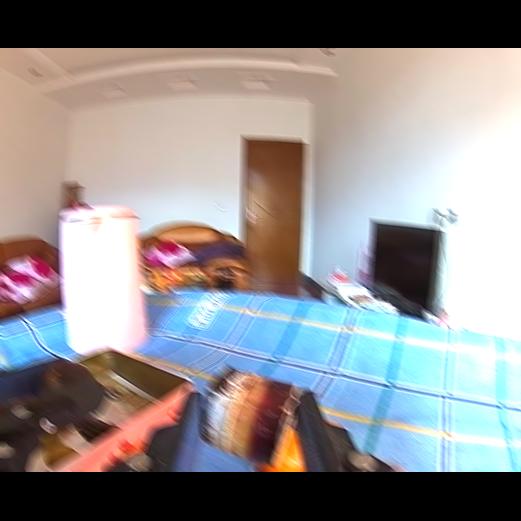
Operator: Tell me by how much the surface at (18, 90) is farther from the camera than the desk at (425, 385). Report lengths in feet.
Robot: Around 7.5 ft deeper.
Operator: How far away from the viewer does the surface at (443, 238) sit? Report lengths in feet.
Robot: Looks like 5.2 ft.
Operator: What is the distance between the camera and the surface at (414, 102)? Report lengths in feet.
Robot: About 6.0 ft from the camera.
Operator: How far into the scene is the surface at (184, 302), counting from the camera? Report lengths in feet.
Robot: Roughly 1.9 ft from the viewpoint.
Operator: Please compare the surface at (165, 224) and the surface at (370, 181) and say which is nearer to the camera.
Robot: The surface at (370, 181).
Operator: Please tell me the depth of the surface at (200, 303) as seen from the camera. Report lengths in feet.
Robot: It's roughly 1.8 ft from the lens.
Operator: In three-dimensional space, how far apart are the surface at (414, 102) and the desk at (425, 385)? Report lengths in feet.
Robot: About 7.0 ft, straight-line.
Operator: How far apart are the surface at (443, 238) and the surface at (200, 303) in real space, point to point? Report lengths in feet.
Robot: My estimate is 5.0 ft.
